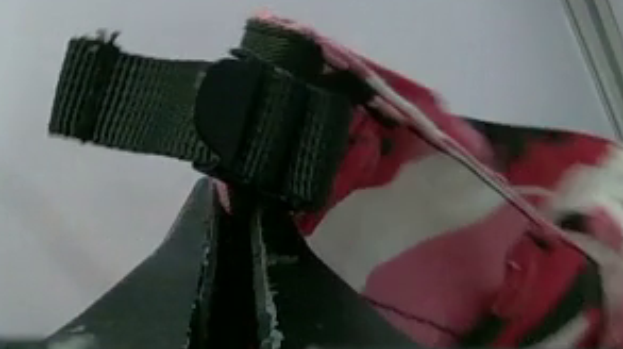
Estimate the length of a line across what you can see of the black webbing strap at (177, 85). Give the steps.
True size ≈ 4.1 cm
Endpoints: (66, 51), (344, 138)
Size in pixels = √((344 − 66)² + (138 − 51)²) = 291 px
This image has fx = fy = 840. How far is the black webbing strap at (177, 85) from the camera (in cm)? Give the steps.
Depth = focal length × true size / size in pixels = 840 × 4.1 / 291 = 11.8 cm
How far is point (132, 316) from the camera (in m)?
0.087
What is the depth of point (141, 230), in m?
0.801
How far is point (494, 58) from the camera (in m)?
0.798
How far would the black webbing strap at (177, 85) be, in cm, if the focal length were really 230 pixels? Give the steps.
Depth = focal length × true size / size in pixels = 230 × 4.1 / 291 = 3.2 cm
